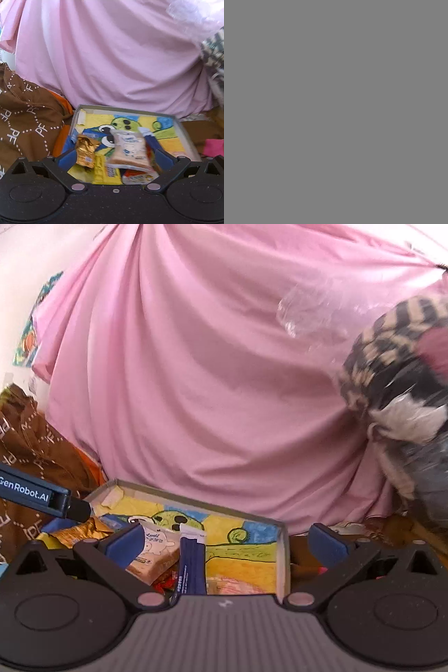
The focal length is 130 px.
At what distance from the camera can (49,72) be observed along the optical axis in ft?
1.22

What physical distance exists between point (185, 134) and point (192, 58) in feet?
1.04

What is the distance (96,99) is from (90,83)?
5.7 centimetres

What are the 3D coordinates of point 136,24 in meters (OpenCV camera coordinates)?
(0.081, -0.306, 0.367)

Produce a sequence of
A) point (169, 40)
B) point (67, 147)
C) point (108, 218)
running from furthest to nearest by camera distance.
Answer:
point (169, 40) → point (67, 147) → point (108, 218)

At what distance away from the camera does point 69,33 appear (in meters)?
0.35

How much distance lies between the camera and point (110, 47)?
38.5cm

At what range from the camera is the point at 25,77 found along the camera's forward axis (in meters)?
0.35

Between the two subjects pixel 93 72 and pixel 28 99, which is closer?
pixel 28 99

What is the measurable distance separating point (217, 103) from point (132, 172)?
0.56 m

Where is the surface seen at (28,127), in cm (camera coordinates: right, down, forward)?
(-18.2, 3.2, 23.6)

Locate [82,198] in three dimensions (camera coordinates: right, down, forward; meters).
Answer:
(-0.013, 0.038, 0.047)

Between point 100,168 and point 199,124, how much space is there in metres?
0.37

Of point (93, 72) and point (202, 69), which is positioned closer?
point (93, 72)

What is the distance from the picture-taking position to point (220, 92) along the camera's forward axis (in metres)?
0.35

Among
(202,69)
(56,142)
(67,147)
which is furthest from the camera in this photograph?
(202,69)

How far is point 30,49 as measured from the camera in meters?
0.33

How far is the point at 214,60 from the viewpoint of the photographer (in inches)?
11.24

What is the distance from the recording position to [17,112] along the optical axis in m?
0.24

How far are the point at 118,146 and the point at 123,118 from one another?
157mm

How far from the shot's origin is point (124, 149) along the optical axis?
269mm

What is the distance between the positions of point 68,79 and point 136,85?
0.23m

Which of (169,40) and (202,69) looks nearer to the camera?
(169,40)
